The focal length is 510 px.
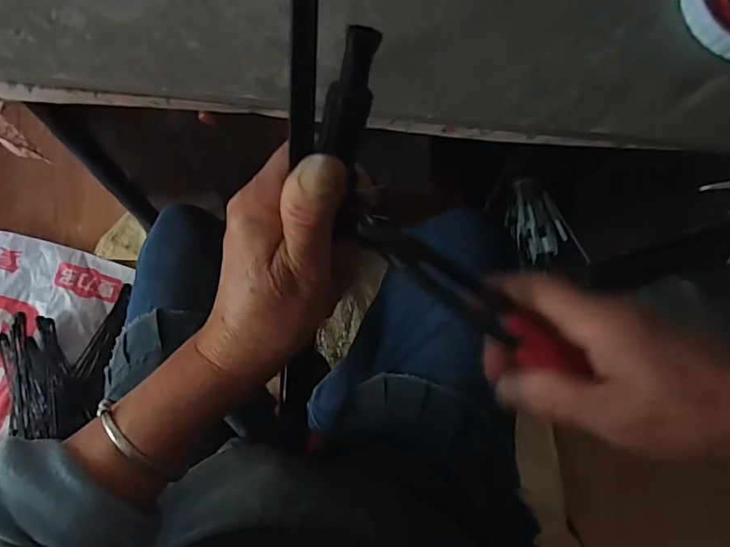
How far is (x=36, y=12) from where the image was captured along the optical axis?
315 millimetres

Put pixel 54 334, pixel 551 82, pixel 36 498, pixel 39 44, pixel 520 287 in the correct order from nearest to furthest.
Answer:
pixel 36 498 → pixel 520 287 → pixel 39 44 → pixel 551 82 → pixel 54 334

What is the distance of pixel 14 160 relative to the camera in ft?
3.389

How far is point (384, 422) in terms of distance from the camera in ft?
1.607

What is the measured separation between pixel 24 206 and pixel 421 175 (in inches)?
33.72

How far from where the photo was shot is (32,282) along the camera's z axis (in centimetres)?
100.3

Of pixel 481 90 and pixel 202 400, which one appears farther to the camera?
pixel 481 90

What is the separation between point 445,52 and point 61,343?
0.966 meters

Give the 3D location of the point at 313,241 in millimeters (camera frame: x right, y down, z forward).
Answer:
(-24, -13, 219)

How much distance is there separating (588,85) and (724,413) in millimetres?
232

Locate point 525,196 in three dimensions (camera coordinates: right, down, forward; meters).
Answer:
(0.344, -0.162, 1.196)

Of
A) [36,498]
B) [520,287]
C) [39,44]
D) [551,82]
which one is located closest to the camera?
[36,498]

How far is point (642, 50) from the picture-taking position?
38.0cm

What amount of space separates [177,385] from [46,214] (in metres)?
1.050

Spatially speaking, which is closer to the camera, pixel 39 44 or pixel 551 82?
pixel 39 44

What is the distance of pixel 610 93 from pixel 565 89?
31 mm

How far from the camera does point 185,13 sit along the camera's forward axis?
0.331 metres

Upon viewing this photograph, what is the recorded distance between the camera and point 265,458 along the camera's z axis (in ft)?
1.323

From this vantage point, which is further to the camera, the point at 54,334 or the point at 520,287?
the point at 54,334

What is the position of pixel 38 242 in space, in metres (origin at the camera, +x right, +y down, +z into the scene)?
(-0.695, -0.064, 1.015)

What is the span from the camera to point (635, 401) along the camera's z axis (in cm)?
23.2

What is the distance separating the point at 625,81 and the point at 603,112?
27mm

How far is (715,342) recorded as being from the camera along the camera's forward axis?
2.920 ft
